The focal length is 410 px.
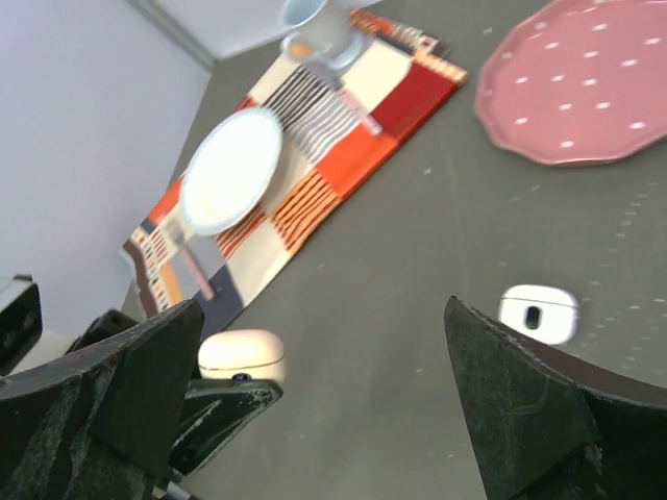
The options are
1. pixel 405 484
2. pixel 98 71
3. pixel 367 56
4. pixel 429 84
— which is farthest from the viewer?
pixel 98 71

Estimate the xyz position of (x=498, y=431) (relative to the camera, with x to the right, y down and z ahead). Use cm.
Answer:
(4.2, 4.5, 10.2)

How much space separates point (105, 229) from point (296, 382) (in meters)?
0.492

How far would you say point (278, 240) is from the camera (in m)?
0.529

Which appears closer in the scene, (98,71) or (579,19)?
(579,19)

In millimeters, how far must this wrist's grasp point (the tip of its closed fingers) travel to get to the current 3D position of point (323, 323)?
305

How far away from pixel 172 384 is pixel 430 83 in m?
0.454

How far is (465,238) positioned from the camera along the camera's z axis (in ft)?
1.287

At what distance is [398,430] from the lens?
361 mm

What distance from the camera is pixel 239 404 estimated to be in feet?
0.815

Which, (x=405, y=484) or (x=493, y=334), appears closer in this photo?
(x=493, y=334)

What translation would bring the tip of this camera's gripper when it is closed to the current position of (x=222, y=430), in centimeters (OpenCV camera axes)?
(-6.6, 9.2, 10.7)

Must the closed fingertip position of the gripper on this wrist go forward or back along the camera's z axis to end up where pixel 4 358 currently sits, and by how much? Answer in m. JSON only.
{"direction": "forward", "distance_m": 0.066}

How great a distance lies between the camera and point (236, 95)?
74.2 cm

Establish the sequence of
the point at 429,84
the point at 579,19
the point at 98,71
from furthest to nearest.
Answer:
the point at 98,71
the point at 429,84
the point at 579,19

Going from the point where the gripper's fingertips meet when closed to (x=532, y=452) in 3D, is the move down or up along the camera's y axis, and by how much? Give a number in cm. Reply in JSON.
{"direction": "down", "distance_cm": 2.2}

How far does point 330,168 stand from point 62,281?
491mm

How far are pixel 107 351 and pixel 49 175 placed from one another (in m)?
0.698

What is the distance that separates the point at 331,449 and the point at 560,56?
0.442 metres

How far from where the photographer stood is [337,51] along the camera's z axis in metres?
0.571

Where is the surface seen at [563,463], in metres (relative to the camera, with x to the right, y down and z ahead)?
(0.042, 0.038, 0.074)

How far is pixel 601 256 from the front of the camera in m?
0.322

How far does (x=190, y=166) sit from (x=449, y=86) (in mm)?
415

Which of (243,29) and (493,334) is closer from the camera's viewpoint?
(493,334)

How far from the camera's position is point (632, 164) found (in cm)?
33.3

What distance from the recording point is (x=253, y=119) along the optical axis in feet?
1.981

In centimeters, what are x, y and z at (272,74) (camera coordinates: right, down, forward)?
(-9.9, -29.3, 66.5)
